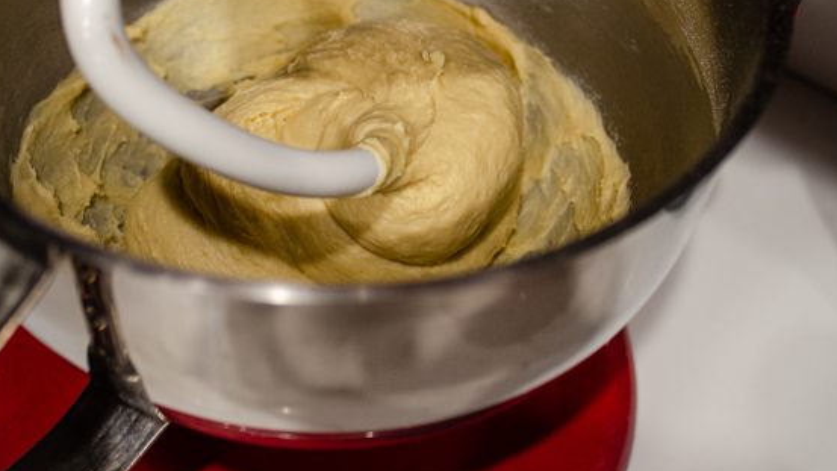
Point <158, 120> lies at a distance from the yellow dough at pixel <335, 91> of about 11 centimetres.
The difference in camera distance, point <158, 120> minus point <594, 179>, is -10 centimetres.
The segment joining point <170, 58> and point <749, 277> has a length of 18 centimetres.
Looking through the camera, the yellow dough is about 37 centimetres away.
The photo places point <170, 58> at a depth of 40 centimetres.
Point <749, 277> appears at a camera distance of 40 centimetres.
